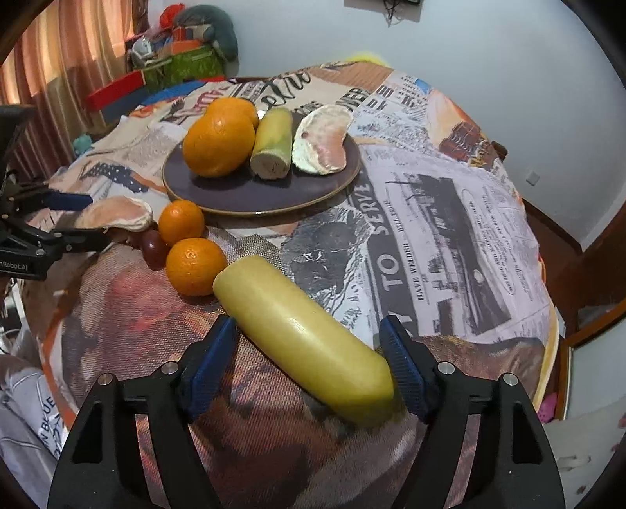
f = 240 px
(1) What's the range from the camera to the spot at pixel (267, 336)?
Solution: The camera is 0.104 m from the spot at pixel (267, 336).
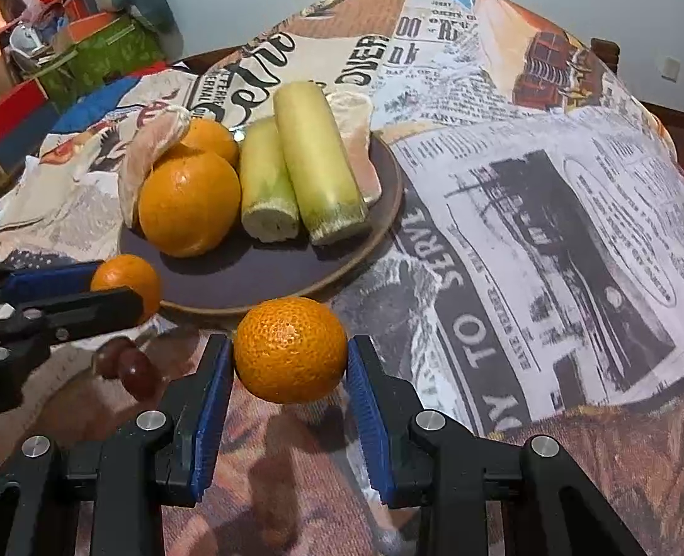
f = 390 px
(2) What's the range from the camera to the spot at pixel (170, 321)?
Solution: The camera is 0.202 m from the spot at pixel (170, 321).
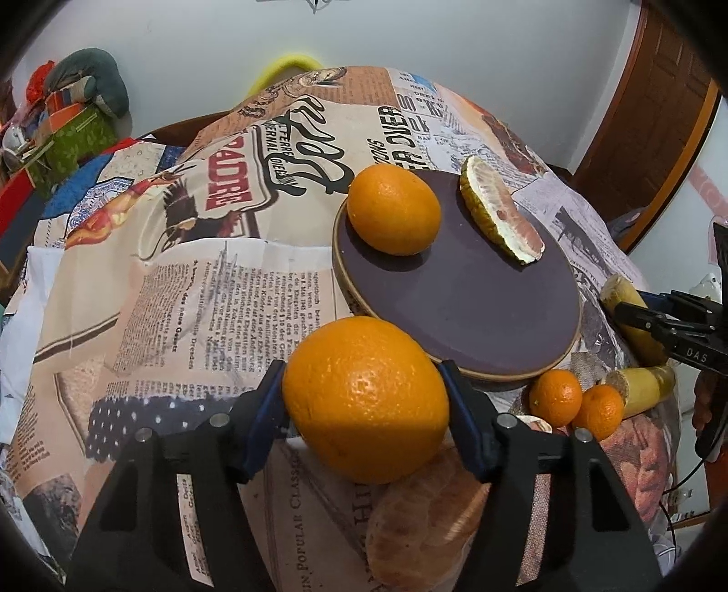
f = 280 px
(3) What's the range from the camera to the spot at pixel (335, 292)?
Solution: The camera is 0.164 m from the spot at pixel (335, 292).
